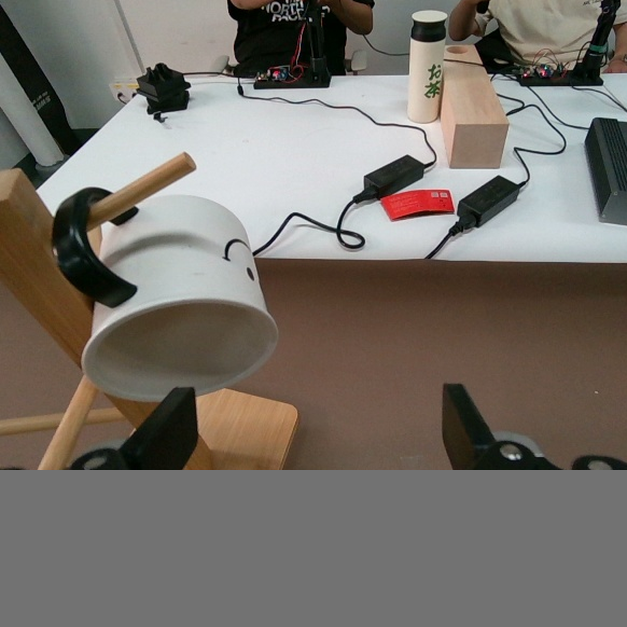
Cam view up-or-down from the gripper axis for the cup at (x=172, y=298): up
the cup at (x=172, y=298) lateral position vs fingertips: left: 6.9 centimeters
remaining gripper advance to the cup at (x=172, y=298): 2.7 centimeters
